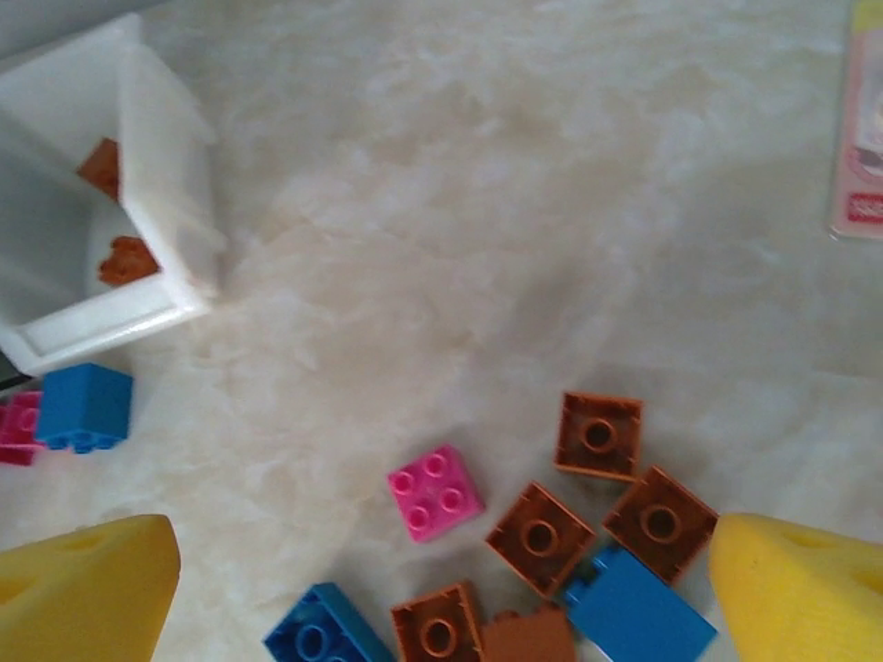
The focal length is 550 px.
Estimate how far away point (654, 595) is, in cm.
18.5
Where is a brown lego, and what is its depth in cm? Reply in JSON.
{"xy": [660, 523], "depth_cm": 20.3}
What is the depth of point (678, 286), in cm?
25.2
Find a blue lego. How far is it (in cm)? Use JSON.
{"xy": [323, 628], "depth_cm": 22.1}
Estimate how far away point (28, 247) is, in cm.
32.3
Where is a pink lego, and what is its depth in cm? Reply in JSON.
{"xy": [436, 497], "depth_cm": 22.9}
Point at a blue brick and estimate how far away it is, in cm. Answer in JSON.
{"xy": [87, 396], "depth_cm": 28.9}
